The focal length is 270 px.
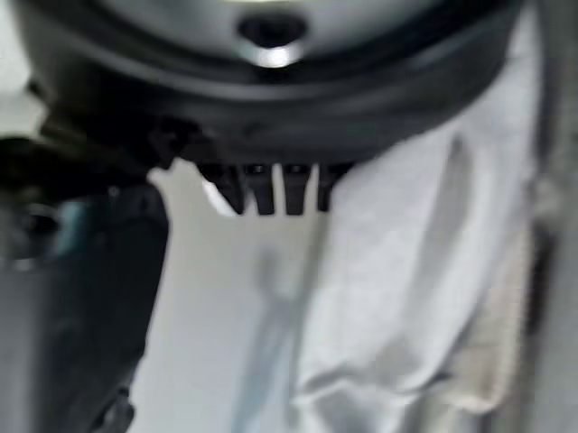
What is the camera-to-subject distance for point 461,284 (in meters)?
0.151

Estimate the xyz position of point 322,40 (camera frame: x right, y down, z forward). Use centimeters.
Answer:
(0.6, -3.3, 4.8)

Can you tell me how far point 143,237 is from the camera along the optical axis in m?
0.060

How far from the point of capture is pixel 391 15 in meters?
0.047

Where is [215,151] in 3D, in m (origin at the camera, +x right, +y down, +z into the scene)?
(-0.020, -0.020, 0.073)

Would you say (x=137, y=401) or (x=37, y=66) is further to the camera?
(x=137, y=401)

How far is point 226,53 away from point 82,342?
60 millimetres

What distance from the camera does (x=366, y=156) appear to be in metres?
0.082

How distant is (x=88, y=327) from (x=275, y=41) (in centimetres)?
6.4

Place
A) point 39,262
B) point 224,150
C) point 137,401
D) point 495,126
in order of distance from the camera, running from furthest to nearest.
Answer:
point 137,401 → point 495,126 → point 224,150 → point 39,262

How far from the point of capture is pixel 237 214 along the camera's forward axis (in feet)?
0.447

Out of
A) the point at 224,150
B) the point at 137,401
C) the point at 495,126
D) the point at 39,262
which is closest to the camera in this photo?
the point at 39,262

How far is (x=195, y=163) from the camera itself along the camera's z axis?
9.0cm

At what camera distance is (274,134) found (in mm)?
65

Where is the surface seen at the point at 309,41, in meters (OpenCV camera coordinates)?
(0.004, -0.032, 0.048)

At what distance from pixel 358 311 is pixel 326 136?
123 millimetres

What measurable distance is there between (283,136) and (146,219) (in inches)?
1.45

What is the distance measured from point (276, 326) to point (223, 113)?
16.46 inches

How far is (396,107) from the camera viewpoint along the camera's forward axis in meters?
0.057

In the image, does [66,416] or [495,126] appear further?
[495,126]

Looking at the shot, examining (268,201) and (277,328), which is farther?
(277,328)

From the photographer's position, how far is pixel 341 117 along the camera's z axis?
59mm

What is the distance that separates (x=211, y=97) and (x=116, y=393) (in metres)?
0.072
